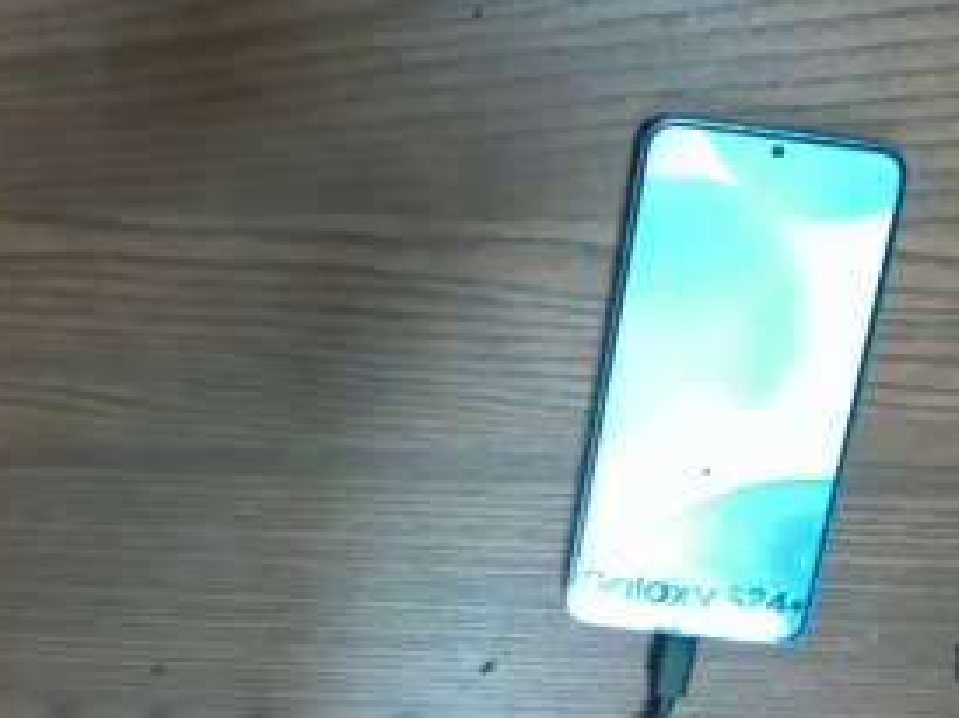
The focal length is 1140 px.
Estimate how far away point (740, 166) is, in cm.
31.7
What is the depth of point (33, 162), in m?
0.32
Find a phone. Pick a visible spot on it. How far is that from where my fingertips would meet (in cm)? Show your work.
Where the fingertips would meet: pixel (449, 604), depth ~ 9.5 cm
Phone: pixel (764, 204), depth ~ 31.9 cm
Forward = object depth - fingertip depth = 31.9 - 9.5 = 22.4 cm
Right of the fingertips ~ 8.6 cm
Down from the fingertips ~ -3.3 cm
Straight-line distance = sqrt(forward**2 + right**2 + down**2) = sqrt(22.4**2 + 8.6**2 + (-3.3)**2) = 24.2 cm
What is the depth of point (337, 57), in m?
0.32
